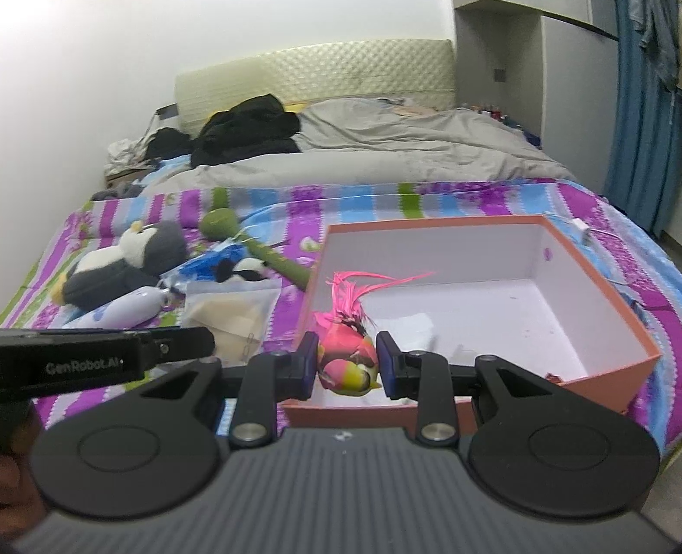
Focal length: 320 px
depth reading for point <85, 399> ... 34 centimeters
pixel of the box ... <571, 290>
